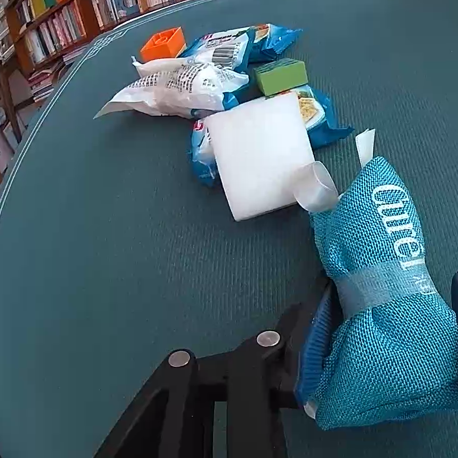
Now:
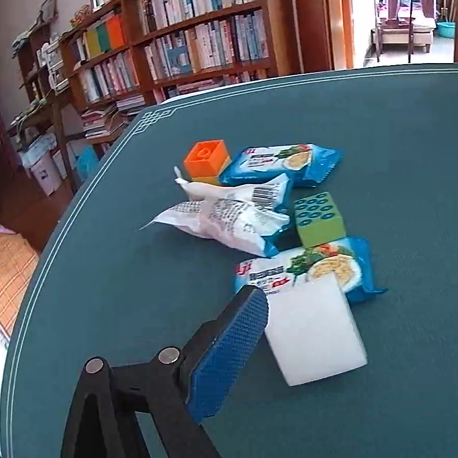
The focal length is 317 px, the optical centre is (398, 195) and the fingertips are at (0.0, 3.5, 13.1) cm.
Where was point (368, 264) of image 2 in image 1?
[331, 111]
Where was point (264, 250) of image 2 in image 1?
[224, 101]
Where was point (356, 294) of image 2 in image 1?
[319, 133]
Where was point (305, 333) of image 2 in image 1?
[256, 148]
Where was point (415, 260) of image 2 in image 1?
[378, 109]
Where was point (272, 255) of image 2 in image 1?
[231, 106]
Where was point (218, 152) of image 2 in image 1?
[175, 38]
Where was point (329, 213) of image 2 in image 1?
[290, 62]
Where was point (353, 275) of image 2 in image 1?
[316, 112]
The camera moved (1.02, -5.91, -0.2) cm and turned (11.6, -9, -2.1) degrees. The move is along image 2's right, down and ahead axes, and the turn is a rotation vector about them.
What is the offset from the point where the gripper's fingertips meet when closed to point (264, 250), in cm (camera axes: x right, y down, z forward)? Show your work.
Match in image 1: (224, 101)
Lens distortion: too large to triangulate
Estimated depth ~ 18.9 cm
Right of the camera ~ -8.6 cm
Down from the camera ~ 3.5 cm
From the fingertips = (right, down, depth) - fingertips = (-8.6, 3.5, 18.9) - (0.0, 3.5, 13.1) = (-8.6, 0.0, 5.8) cm
Between the fingers? no
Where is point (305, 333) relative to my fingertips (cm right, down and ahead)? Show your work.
Match in image 1: (256, 148)
Lens distortion: too large to triangulate
Estimated depth ~ 14.0 cm
Right of the camera ~ -4.5 cm
Down from the camera ~ 6.8 cm
From the fingertips = (right, down, depth) - fingertips = (-4.5, 6.8, 14.0) - (0.0, 3.5, 13.1) = (-4.5, 3.3, 0.9) cm
Between the fingers? no
